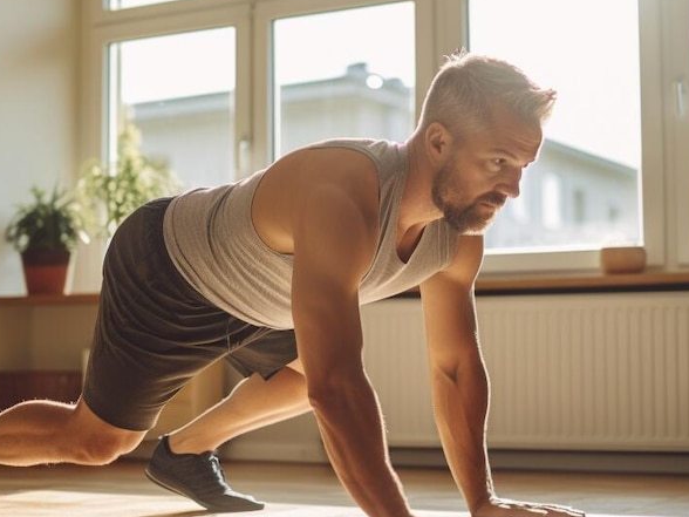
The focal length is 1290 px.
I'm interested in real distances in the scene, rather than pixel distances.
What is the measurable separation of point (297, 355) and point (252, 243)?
465mm

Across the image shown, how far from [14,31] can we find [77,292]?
114cm

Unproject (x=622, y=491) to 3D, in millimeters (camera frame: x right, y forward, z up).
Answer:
(757, 3557, -636)

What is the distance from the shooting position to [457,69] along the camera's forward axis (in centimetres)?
210

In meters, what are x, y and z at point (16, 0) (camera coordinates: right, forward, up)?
(-1.39, 5.39, 1.09)

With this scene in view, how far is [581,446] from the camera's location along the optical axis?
4426mm

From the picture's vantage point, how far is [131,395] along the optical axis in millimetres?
2294

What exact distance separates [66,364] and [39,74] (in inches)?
49.3

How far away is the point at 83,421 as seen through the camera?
7.63ft

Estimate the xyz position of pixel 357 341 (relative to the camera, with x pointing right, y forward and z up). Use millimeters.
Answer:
(20, 1931, -125)

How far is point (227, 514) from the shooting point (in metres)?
2.82

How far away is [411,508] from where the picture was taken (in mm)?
3107

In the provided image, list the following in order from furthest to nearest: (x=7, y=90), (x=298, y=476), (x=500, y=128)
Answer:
(x=7, y=90), (x=298, y=476), (x=500, y=128)

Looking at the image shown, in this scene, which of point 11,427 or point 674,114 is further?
point 674,114

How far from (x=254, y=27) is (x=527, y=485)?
2.39 metres

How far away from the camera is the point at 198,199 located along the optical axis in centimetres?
230

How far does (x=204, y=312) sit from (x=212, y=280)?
79 mm

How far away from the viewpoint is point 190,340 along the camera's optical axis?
2287mm

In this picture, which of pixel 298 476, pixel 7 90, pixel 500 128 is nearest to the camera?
pixel 500 128

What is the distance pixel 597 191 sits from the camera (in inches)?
185

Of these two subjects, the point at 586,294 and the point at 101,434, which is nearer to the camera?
the point at 101,434

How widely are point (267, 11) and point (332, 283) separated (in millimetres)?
3547
